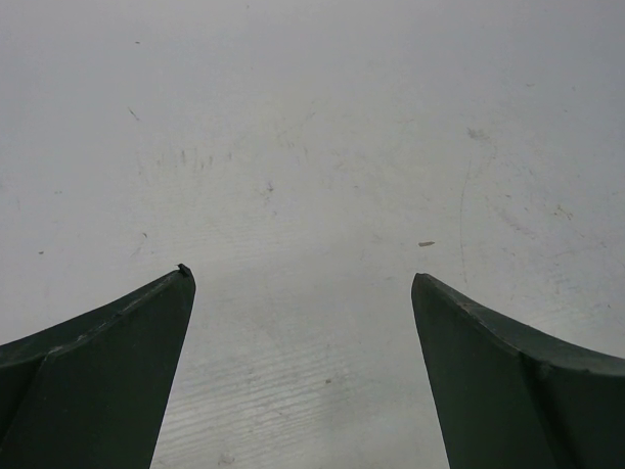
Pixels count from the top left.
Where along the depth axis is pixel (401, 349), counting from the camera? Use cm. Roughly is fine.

26cm

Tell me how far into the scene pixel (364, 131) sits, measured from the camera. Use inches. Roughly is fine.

14in

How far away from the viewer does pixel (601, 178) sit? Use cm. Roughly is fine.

35cm

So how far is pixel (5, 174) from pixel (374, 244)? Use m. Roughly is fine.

0.27m

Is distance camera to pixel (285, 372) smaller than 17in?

yep

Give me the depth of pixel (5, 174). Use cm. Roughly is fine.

29cm

